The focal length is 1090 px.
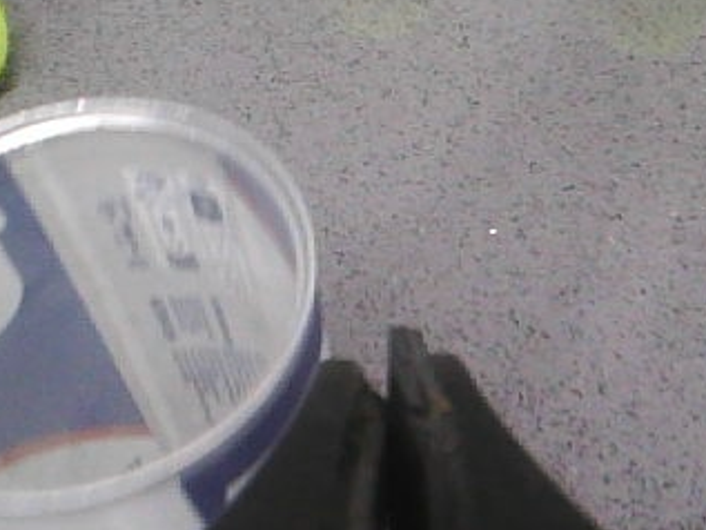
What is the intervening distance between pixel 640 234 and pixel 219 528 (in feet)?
1.16

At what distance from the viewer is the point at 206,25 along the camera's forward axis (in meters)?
0.50

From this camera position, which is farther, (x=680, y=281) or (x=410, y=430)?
(x=680, y=281)

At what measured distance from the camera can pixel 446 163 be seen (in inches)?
17.44

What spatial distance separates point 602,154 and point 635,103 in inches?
1.25

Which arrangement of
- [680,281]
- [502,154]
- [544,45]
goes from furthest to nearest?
[544,45], [502,154], [680,281]

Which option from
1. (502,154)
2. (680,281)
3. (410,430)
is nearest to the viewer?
(410,430)

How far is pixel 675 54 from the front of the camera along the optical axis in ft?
1.52

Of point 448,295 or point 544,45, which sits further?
point 544,45

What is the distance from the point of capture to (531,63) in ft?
1.54

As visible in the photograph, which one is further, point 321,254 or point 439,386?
point 321,254

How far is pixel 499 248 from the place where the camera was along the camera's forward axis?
41.8cm

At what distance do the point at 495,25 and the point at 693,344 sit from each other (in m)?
0.17

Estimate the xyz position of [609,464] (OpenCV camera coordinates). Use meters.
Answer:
(0.085, 0.066, 0.368)

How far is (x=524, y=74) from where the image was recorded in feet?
1.53

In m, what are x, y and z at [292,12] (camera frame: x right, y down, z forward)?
(-0.028, -0.117, 0.499)

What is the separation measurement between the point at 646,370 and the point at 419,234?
0.327ft

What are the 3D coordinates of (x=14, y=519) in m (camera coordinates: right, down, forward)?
(-0.051, 0.038, 0.170)

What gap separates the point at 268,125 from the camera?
1.519 feet

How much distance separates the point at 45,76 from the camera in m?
0.49

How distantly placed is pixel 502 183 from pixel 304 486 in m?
0.35

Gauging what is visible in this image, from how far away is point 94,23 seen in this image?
0.51m
